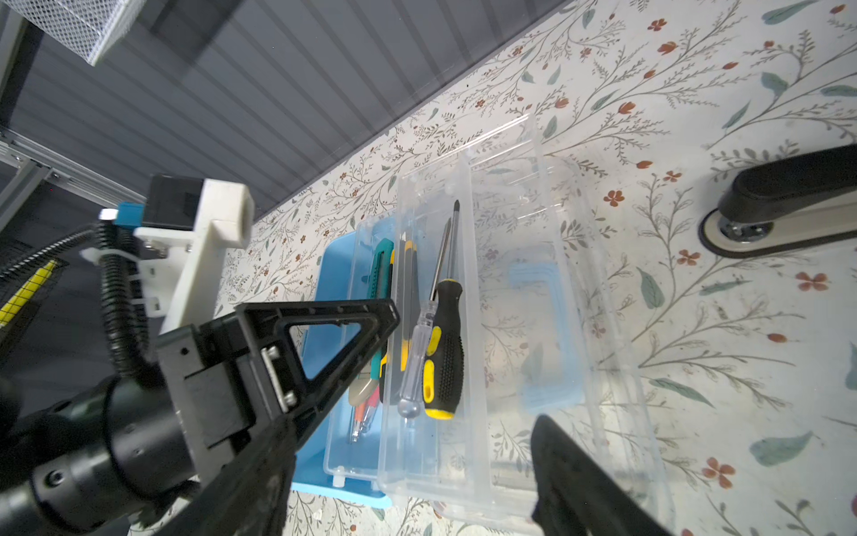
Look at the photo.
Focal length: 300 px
**Question:** After rotating the frame by 180°, which direction from the black-and-yellow screwdriver at pixel (444, 356), left or right, would you look to find the stapler at pixel (769, 222)?
**Answer:** left

**Question:** If the wrist camera rolled 180 degrees about its lens axis, on which side of the black-and-yellow screwdriver at pixel (444, 356) would the stapler at pixel (769, 222) appear, right or left?
**Answer:** left

